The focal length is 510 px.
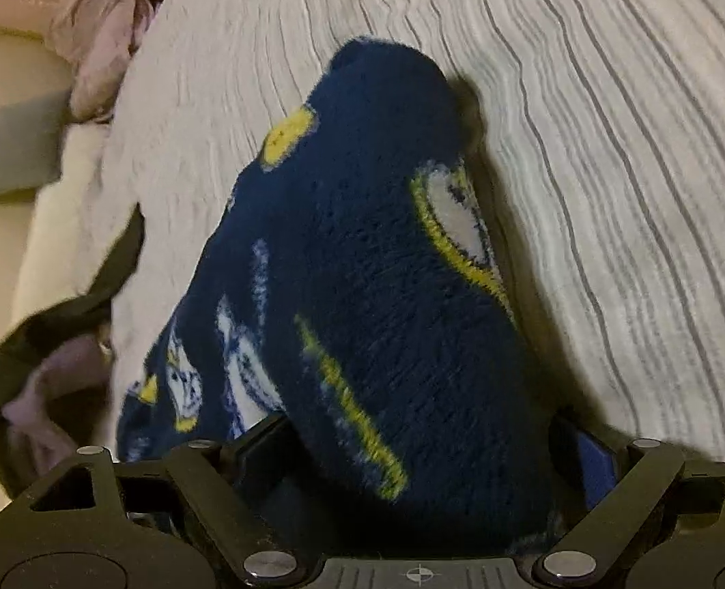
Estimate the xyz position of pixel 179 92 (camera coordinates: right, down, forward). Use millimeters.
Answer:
(-295, -315, 721)

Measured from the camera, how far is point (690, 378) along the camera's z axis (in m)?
0.11

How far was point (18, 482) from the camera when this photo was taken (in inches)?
26.49

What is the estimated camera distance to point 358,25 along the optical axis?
0.32 m

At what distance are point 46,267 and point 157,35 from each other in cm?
71.5

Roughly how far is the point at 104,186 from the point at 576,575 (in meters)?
1.39

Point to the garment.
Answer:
(366, 287)

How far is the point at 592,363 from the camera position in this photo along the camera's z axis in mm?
140

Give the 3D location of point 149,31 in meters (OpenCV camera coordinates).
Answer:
(-0.650, -0.767, 1.260)

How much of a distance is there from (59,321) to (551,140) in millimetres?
836

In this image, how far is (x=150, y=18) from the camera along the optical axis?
1.52 m

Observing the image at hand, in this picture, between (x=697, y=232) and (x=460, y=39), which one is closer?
(x=697, y=232)

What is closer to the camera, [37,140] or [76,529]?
[76,529]

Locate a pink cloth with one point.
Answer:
[100, 35]

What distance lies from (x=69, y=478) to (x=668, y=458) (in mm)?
111

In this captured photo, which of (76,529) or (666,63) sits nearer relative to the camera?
(76,529)

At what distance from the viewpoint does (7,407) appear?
26.39 inches

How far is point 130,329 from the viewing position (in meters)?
0.73

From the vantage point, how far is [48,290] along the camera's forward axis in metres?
1.25
